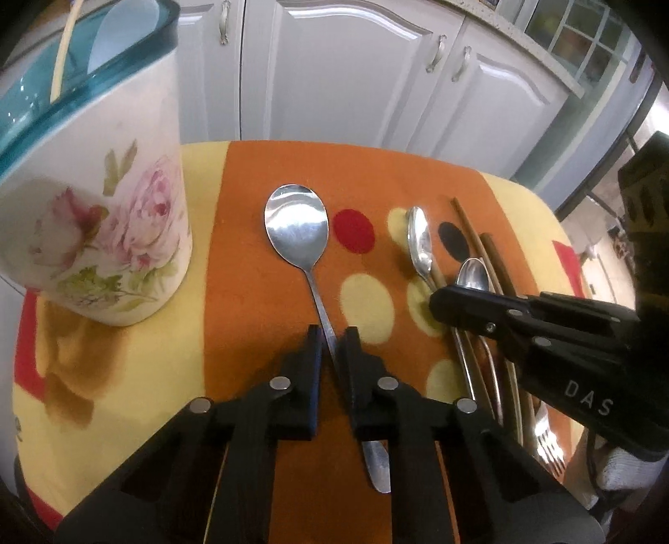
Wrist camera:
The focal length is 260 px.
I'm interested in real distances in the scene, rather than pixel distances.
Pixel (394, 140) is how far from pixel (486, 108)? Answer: 286 mm
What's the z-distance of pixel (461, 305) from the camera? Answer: 119 mm
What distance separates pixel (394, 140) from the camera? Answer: 608 mm
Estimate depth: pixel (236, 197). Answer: 162 mm
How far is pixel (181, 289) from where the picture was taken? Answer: 125 mm
